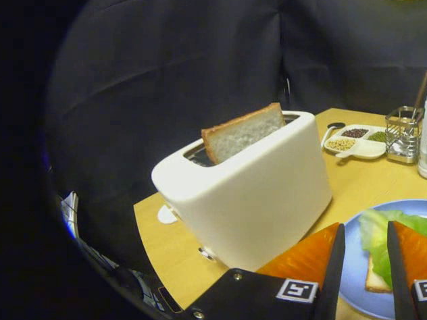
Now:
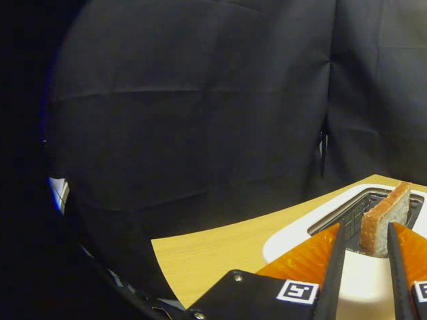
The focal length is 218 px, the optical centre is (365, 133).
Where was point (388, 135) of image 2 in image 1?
[337, 70]
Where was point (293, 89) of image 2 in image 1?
[244, 44]
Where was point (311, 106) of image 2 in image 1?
[264, 56]
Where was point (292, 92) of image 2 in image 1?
[243, 46]
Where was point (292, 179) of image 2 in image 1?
hidden
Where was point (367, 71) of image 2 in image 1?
[311, 14]
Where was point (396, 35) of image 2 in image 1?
out of view
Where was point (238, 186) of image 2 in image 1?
hidden
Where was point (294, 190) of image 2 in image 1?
hidden
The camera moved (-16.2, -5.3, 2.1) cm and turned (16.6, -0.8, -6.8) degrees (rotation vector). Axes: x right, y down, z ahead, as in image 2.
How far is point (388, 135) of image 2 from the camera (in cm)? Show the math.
In image 1: (337, 70)
Lens distortion: too large to triangulate
Depth by eye ~ 82.5 cm
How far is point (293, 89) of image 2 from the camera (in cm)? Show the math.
In image 1: (244, 44)
Lens distortion: too large to triangulate
Depth by eye ~ 78.4 cm
